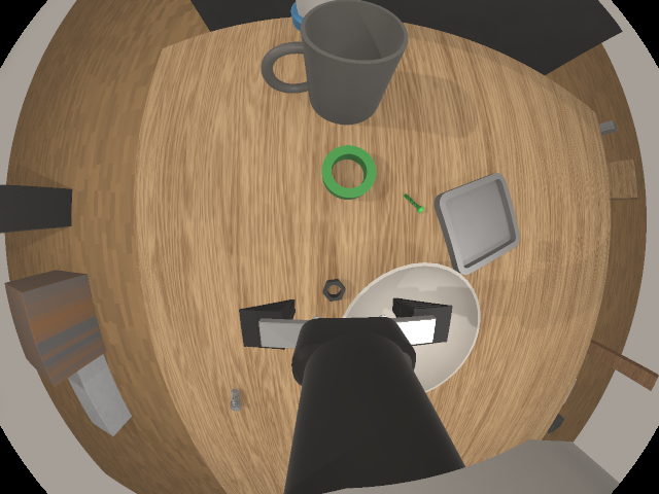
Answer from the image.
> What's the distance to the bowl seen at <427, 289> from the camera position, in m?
0.224 meters
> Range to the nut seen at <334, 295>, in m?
0.227 meters
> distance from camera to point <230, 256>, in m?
0.225 meters
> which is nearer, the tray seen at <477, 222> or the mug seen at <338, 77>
the mug
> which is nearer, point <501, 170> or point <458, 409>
point <501, 170>
